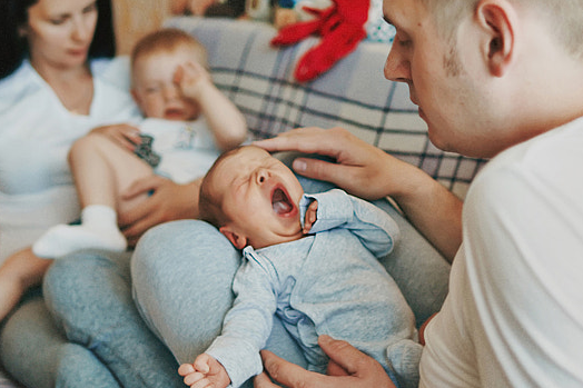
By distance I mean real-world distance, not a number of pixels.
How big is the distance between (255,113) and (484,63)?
1.18 m

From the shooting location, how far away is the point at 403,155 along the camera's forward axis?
147 centimetres

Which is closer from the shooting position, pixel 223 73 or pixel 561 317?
pixel 561 317

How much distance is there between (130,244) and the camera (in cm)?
162

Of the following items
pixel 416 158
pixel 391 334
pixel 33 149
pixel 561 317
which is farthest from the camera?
pixel 33 149

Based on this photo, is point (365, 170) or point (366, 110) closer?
point (365, 170)

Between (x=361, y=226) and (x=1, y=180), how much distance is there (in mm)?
1053

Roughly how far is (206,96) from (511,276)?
129 centimetres

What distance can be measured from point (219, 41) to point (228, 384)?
1.34 meters

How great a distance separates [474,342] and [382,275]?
419mm

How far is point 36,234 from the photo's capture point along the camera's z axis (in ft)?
5.52

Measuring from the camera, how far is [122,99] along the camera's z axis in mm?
1905

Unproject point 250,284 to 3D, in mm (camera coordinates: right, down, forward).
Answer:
(-60, 133, 1009)

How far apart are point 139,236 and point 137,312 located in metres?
0.39

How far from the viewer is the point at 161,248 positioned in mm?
1093

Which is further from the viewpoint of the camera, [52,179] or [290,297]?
[52,179]

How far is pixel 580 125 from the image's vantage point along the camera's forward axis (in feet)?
2.08

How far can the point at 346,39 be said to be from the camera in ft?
5.41

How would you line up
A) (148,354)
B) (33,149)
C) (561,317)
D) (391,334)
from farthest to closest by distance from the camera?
1. (33,149)
2. (148,354)
3. (391,334)
4. (561,317)

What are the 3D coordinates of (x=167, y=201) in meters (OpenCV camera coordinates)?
(-0.29, 0.02, 1.61)

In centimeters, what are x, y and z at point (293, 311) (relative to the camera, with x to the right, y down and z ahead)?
(0, 18, 102)

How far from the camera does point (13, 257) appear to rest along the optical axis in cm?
154

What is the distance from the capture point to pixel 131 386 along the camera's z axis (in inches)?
44.9
